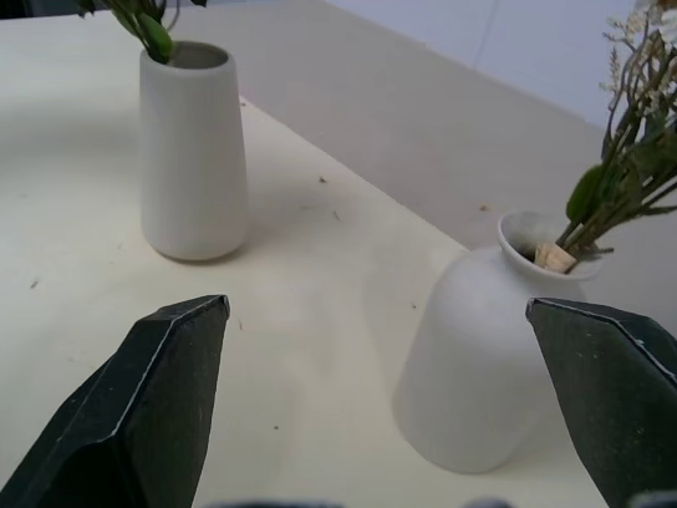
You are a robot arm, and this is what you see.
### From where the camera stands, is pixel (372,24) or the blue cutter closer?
not in frame

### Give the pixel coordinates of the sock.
no sock in view

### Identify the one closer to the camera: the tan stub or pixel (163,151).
the tan stub

